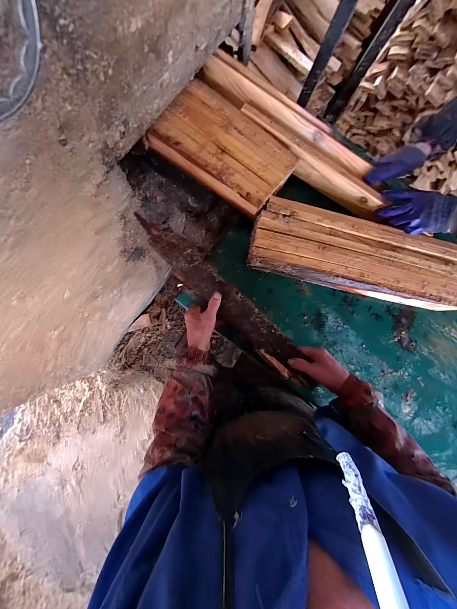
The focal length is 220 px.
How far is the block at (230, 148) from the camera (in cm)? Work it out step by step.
Edge pixels: (167, 106), (277, 191)
Actual size ~ 31.7 cm
Apparent size = sqrt((277 - 167)**2 + (191 - 106)**2) = 139 px
Distance = focal length * actual size / apparent size = 220 * 31.7 / 139 = 50.2 cm
